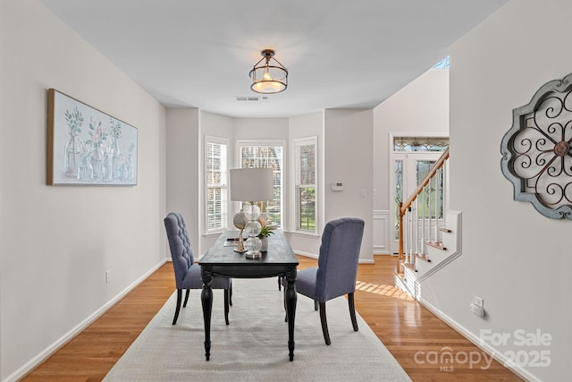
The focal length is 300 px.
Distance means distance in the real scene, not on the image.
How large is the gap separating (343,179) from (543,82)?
10.4ft

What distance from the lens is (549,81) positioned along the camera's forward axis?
1.81 meters

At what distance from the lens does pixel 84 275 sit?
2.69 m

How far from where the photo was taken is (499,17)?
2.22 metres

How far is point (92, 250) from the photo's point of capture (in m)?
2.82

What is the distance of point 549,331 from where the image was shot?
1806 millimetres

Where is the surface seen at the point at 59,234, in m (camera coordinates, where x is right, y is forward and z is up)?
(-1.76, 2.37, -0.34)

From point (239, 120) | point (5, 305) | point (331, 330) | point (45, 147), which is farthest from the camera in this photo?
point (239, 120)

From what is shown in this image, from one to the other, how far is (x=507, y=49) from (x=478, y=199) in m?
1.10

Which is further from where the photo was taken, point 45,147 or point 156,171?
point 156,171

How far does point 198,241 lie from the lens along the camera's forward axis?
4.92 m

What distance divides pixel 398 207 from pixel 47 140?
5069mm

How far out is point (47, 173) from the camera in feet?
7.33

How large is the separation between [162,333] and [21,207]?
55.1 inches

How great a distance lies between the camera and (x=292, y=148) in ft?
18.3

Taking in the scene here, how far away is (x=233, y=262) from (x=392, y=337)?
1487 millimetres

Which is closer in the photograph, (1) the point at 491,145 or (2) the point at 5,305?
(2) the point at 5,305

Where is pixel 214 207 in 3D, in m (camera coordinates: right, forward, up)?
(-1.25, 5.30, -0.28)

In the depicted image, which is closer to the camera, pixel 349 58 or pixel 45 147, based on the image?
pixel 45 147

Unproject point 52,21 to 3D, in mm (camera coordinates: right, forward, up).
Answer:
(-1753, 2283, 1273)

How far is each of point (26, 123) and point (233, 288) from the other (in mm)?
2577

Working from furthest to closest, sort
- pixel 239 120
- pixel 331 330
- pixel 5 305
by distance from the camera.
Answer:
pixel 239 120
pixel 331 330
pixel 5 305

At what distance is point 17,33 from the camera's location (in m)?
1.97
